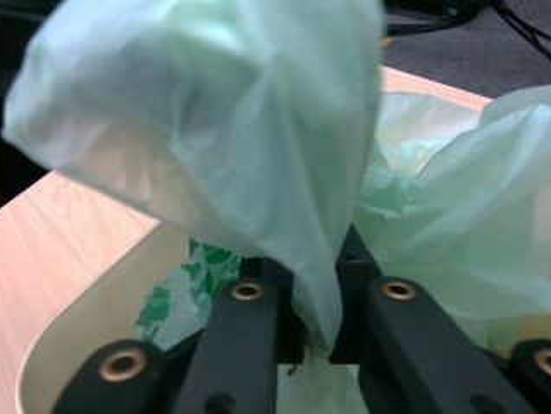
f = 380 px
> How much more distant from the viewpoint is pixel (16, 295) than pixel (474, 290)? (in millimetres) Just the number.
198
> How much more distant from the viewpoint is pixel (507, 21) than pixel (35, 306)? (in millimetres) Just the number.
1096
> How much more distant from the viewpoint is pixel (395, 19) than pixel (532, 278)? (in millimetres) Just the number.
1454
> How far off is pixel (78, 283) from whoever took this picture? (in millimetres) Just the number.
341
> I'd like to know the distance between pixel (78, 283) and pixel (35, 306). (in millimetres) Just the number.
44
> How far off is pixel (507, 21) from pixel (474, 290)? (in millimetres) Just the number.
1685
